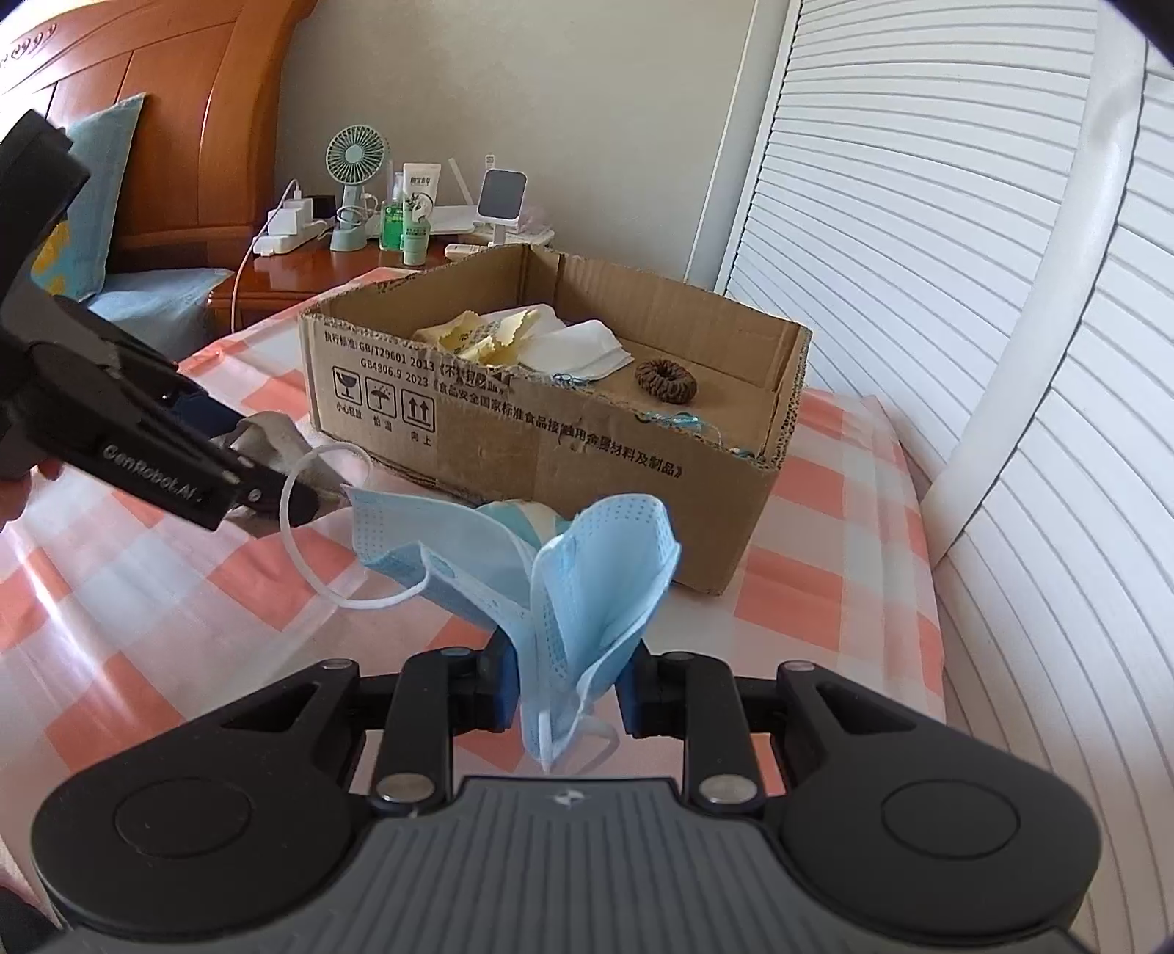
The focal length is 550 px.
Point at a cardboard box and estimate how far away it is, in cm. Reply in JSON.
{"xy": [475, 432], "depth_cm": 24.8}
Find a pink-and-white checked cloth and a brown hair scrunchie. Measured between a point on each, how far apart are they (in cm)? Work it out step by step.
Pink-and-white checked cloth: at (136, 621), depth ≈ 18.2 cm
Brown hair scrunchie: at (658, 376), depth ≈ 36.2 cm
Difference across the image ≈ 28.8 cm
Depth difference = 36.2 - 18.2 = 18.0 cm
Distance = √(difference across the image² + depth difference²) = √(28.8² + 18.0²) = 34.0 cm
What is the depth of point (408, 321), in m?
0.346
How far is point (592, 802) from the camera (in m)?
0.059
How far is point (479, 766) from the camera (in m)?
0.175
